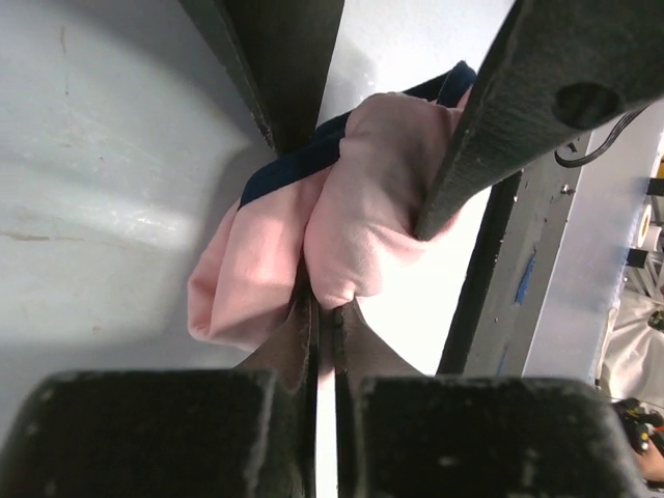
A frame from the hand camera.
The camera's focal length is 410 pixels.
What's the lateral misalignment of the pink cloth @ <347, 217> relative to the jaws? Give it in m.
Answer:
right: 0.005 metres
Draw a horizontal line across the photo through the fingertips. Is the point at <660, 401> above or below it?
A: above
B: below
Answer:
B: below
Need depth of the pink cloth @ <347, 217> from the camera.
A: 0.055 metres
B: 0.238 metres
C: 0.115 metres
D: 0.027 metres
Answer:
C: 0.115 metres
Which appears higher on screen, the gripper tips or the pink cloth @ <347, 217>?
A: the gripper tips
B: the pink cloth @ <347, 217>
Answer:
B: the pink cloth @ <347, 217>
